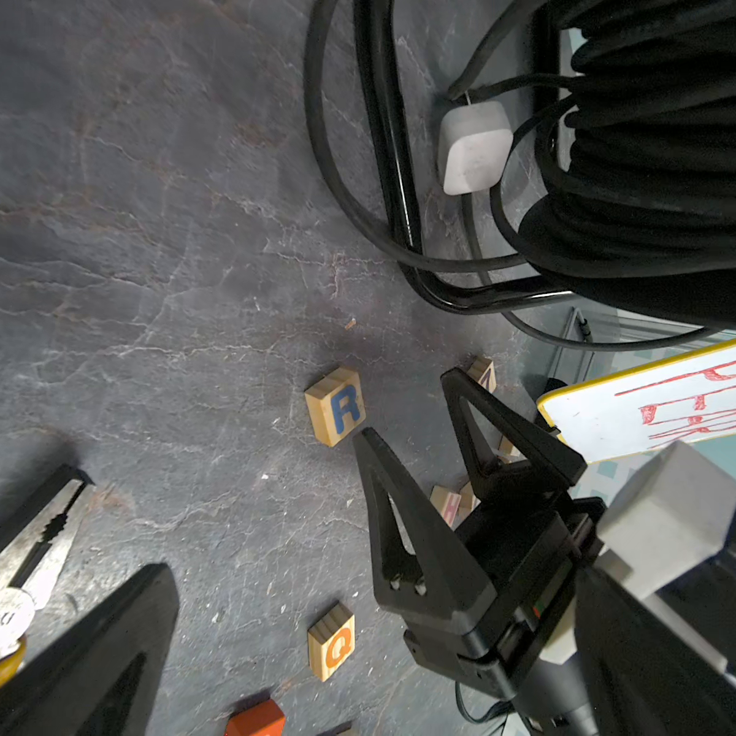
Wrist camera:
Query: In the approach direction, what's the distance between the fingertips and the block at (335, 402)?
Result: 12.3 cm
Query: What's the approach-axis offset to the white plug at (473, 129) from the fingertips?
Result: 18.8 cm
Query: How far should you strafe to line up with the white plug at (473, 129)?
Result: right: 5.6 cm
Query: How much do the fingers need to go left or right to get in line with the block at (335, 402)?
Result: left: 1.8 cm
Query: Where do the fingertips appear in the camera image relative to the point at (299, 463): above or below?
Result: below
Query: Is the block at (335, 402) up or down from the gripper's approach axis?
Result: down
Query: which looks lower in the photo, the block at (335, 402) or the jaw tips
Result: the jaw tips
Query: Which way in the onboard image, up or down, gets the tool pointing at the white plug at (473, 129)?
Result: up
